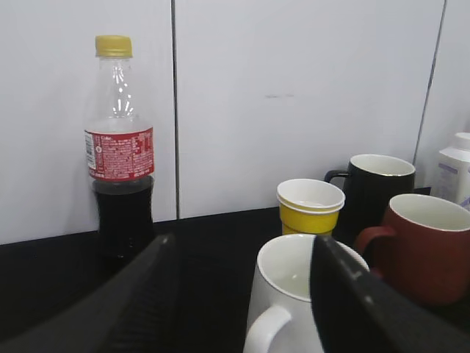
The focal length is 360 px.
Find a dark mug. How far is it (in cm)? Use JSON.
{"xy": [376, 176], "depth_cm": 44.2}
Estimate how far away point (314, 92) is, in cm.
50.2
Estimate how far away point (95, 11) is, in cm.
37.8
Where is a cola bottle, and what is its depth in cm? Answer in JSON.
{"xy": [118, 135], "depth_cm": 32.4}
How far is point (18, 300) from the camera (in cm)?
32.3
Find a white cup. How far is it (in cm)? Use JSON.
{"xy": [281, 326], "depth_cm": 22.5}
